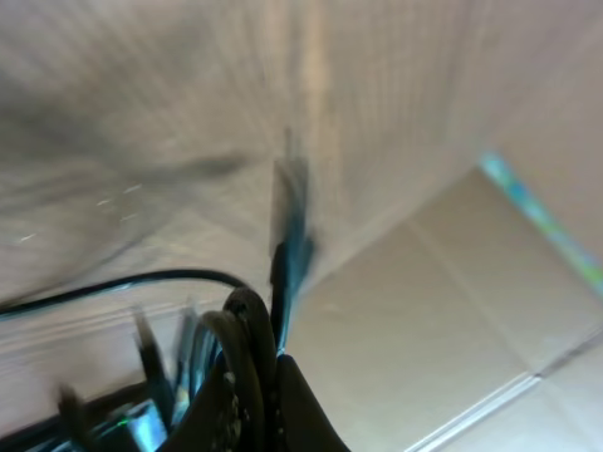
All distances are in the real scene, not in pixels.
The distance of the spot at pixel (239, 148) from the spot at pixel (4, 275) is about 0.099 metres.
Measured in 3D, the distance from the spot at pixel (549, 157) to the spot at pixel (510, 176) is 0.179 metres.
Given the spot at pixel (510, 176) and the spot at pixel (358, 239), the farther one from the lens is the spot at pixel (510, 176).
In this image, the depth of the spot at pixel (549, 157) is roughly 0.789 metres.
Measured from the camera, the farther of the spot at pixel (4, 275) and the spot at pixel (123, 397) is the spot at pixel (123, 397).
Taking depth into account, the spot at pixel (358, 239) and the spot at pixel (123, 397) are 0.452 metres apart.
Looking through the camera, the spot at pixel (32, 335) is about 0.191 metres away.
